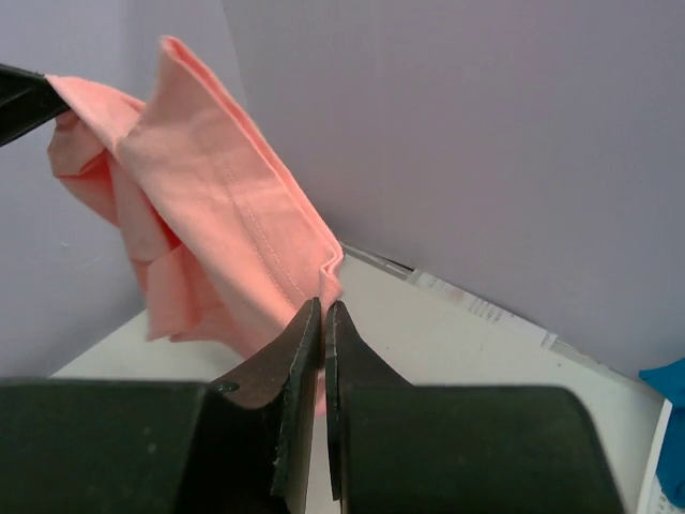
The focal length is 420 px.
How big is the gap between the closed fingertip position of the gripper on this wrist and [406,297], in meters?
0.756

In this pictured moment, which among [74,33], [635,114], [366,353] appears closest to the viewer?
[366,353]

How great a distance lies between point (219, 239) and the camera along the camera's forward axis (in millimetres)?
194

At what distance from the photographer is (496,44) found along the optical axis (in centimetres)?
57.3

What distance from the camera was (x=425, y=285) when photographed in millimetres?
922

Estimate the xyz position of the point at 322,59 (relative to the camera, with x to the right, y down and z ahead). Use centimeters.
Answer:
(-3.8, -38.6, 78.9)

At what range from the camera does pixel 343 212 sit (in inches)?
39.83

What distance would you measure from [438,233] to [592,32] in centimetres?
42.9

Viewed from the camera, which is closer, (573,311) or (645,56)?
(645,56)

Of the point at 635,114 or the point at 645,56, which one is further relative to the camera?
the point at 635,114

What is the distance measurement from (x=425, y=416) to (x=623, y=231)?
2.294 feet

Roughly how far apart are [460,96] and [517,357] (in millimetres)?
459

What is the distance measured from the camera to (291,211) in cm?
18.3

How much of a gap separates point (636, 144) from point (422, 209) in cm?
38.1

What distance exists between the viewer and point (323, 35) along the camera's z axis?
755mm

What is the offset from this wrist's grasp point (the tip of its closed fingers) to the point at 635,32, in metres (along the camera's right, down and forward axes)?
(0.338, -0.278, 0.321)

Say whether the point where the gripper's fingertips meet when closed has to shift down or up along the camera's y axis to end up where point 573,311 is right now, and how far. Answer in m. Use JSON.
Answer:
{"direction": "down", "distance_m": 0.068}

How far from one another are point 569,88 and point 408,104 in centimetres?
26.0

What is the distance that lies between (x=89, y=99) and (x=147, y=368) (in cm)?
65.0

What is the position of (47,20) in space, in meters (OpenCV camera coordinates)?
(-0.475, -0.390, 0.668)

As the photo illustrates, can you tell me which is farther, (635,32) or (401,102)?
(401,102)

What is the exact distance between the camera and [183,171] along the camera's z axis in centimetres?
20.9

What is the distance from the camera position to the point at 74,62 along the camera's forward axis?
71.4cm

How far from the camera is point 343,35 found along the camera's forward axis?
2.390 ft

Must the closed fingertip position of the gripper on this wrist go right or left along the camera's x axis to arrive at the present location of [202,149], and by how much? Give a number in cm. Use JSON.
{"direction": "left", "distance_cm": 6.2}

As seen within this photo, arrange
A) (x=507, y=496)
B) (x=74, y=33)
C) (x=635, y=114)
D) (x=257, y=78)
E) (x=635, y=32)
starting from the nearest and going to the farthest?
(x=507, y=496) → (x=635, y=32) → (x=635, y=114) → (x=74, y=33) → (x=257, y=78)

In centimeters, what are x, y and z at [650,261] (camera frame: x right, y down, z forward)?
(44.6, -0.2, 60.1)
